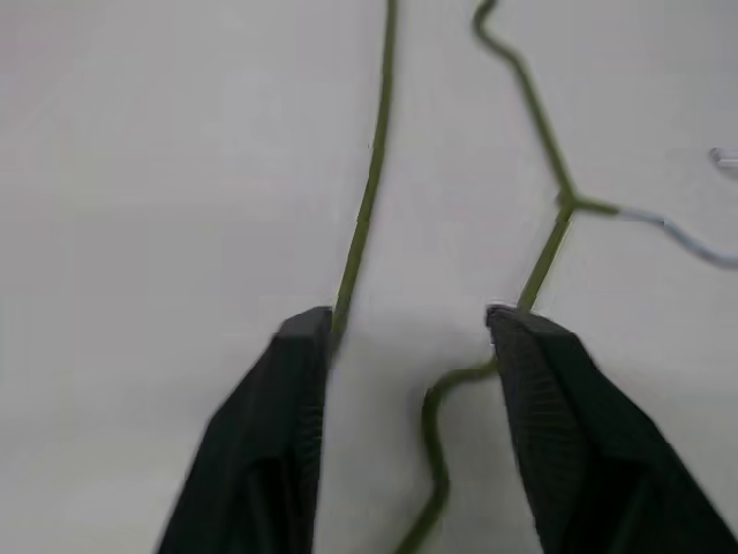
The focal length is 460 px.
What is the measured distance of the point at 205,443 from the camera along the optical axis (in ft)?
0.211

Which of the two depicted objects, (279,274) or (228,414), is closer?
(228,414)

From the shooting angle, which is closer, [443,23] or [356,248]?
[356,248]

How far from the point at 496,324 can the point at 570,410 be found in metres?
0.033

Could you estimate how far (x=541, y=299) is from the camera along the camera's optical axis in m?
0.141

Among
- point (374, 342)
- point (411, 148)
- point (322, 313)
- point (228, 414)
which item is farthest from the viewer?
point (411, 148)

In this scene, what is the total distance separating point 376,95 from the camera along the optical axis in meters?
0.174

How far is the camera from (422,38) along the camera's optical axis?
19.1cm

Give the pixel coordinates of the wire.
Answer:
(366,195)

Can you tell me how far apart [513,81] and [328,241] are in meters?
0.110

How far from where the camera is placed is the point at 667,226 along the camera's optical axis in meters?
0.161

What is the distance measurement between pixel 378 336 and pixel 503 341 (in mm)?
41

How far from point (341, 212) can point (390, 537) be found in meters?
0.092

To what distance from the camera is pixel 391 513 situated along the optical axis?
0.101 m

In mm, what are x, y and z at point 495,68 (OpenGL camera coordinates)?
(53, 87, -190)

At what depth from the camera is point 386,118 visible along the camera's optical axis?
0.558 feet

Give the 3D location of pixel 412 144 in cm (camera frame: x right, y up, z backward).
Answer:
(1.6, 4.8, -16.6)

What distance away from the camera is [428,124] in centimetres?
17.2
